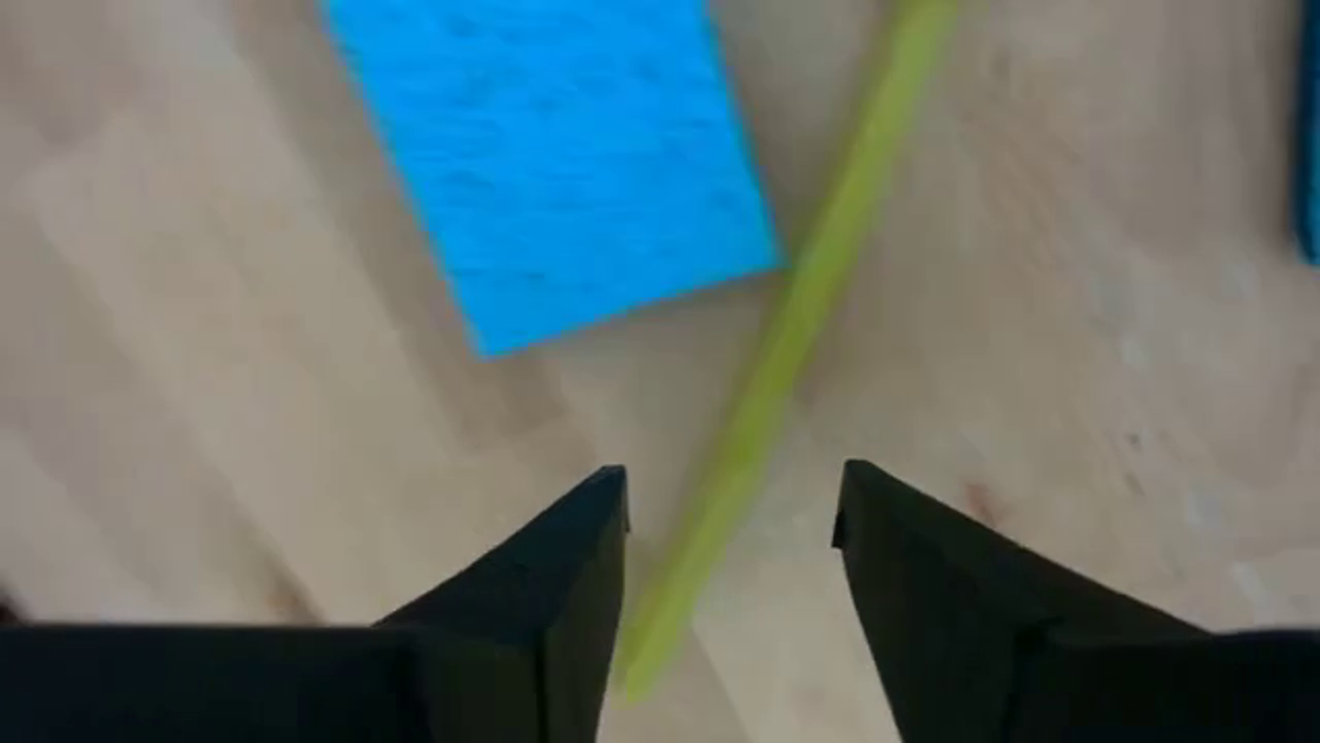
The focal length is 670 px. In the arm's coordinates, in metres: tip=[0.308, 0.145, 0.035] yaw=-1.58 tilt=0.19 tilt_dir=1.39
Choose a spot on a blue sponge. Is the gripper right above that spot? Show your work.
Blue sponge: pixel (547, 157)
Spot straight below the gripper: (741, 414)
Gap right in the picture ≈ -0.034 m
Gap up in the picture ≈ 0.051 m
Picture right, in the arm's axes = (cos(yaw), sin(yaw)) = (cos(-1.58), sin(-1.58)) = (-0.009, -1.000)
Picture up, in the arm's axes = (-sin(yaw), cos(yaw)) = (1.000, -0.009)
Move = gap right · picture right + gap up · picture up = -0.034 · (-0.009, -1.000) + 0.051 · (1.000, -0.009) = (0.051, 0.034) m
New position = tip + move = (0.308, 0.145) + (0.051, 0.034) = (0.359, 0.179) m
Length of the move = √(0.051² + 0.034²) = 0.061 m
Lined up (within 0.02 m)? 0.061 ≥ 0.02, so no
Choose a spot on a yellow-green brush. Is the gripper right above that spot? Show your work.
Yellow-green brush: pixel (807, 287)
Spot straight below the gripper: (741, 414)
Gap right in the picture ≈ 0.012 m
Gap up in the picture ≈ 0.027 m
Picture right, in the arm's axes = (cos(yaw), sin(yaw)) = (cos(-1.58), sin(-1.58)) = (-0.009, -1.000)
Picture up, in the arm's axes = (-sin(yaw), cos(yaw)) = (1.000, -0.009)
Move = gap right · picture right + gap up · picture up = 0.012 · (-0.009, -1.000) + 0.027 · (1.000, -0.009) = (0.027, -0.012) m
New position = tip + move = (0.308, 0.145) + (0.027, -0.012) = (0.335, 0.133) m
Length of the move = √(0.027² + (-0.012)²) = 0.030 m
Lined up (within 0.02 m)? 0.030 ≥ 0.02, so no
